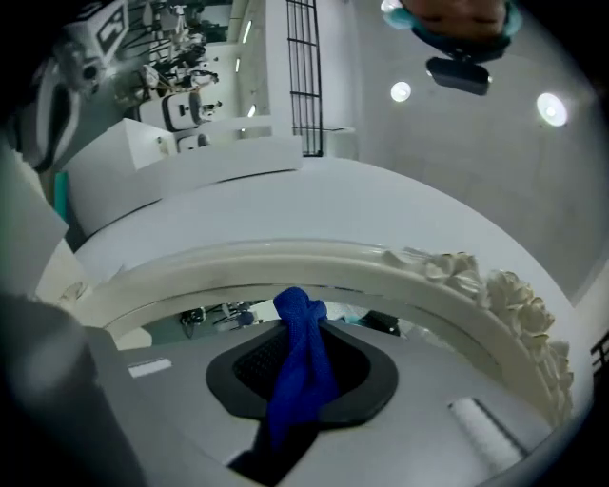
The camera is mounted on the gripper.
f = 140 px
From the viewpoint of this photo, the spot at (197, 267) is 136 millimetres away.
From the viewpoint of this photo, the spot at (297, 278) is 146 millimetres away.
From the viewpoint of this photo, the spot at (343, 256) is 143 millimetres away.
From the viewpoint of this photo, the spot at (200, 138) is 1676 millimetres away.
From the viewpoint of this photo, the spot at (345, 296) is 148 millimetres away.
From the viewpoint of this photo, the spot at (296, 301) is 103 millimetres away.
